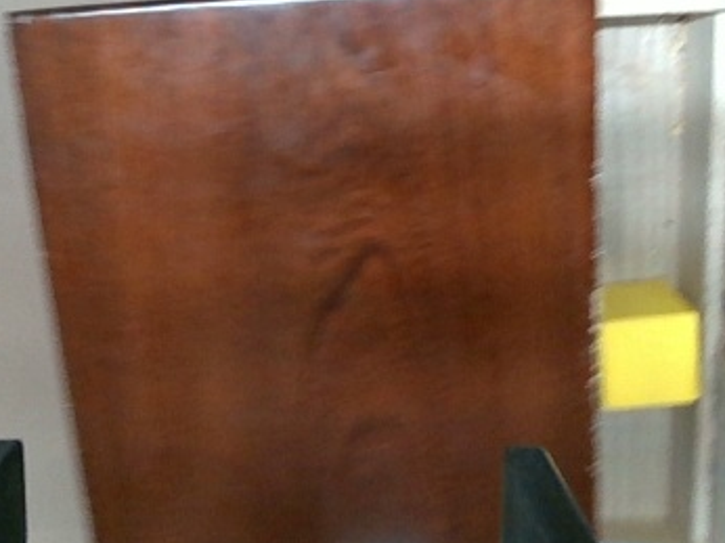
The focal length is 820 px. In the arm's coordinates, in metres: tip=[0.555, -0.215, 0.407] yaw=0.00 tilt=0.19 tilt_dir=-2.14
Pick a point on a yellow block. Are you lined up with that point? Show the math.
Yellow block: pixel (646, 346)
Going straight down, the gripper lands at: (341, 180)
Error right in the image: about 0.150 m
Error up in the image: about -0.098 m
Image right, in the arm's axes = (cos(yaw), sin(yaw)) = (cos(0.00), sin(0.00)) = (1.000, 0.000)
Image up, in the arm's axes = (-sin(yaw), cos(yaw)) = (0.000, 1.000)
Move = error right * image right + error up * image up = 0.150 * (1.000, 0.000) + (-0.098) * (0.000, 1.000) = (0.150, -0.098) m
New position = tip + move = (0.555, -0.215) + (0.150, -0.098) = (0.705, -0.313) m
Distance to move = sqrt(0.150^2 + (-0.098)^2) = 0.179 m
Lined up (within 0.02 m)? 0.179 >= 0.02, so no
